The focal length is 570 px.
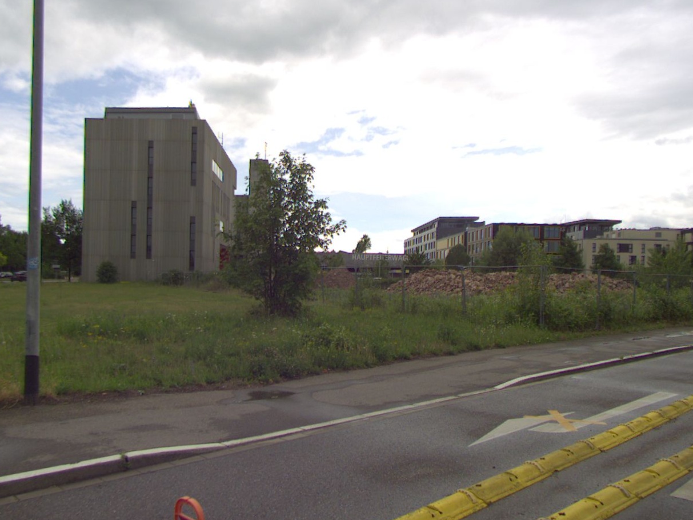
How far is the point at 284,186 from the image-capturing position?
17501mm

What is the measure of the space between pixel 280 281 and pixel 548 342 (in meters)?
7.84

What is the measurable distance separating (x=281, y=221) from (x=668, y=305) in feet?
52.4

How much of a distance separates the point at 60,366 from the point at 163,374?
1486 mm

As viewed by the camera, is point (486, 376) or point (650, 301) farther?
point (650, 301)

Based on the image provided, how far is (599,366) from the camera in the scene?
1134cm

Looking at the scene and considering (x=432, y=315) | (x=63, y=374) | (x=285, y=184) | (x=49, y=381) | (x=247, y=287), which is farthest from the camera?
(x=432, y=315)

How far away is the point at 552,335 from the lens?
15.5 meters

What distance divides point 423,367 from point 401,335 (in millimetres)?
2704

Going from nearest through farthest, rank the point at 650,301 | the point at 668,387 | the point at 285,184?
the point at 668,387
the point at 285,184
the point at 650,301

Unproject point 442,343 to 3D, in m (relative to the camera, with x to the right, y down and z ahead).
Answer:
(1.97, 1.68, 12.05)

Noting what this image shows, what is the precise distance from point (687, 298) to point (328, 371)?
2463cm

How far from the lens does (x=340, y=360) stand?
968 cm

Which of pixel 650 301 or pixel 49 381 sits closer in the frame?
pixel 49 381

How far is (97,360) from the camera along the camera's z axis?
804cm

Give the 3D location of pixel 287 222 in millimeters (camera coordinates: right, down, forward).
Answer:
(-1948, -1180, 18287)

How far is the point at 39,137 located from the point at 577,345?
12998mm

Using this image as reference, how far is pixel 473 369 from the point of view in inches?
394

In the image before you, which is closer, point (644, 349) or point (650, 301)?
point (644, 349)

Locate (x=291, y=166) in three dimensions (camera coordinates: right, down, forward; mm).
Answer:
(-1770, -2872, 18044)

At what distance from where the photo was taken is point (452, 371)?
9753mm

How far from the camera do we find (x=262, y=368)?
8509 millimetres

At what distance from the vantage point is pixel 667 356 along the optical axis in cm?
1347
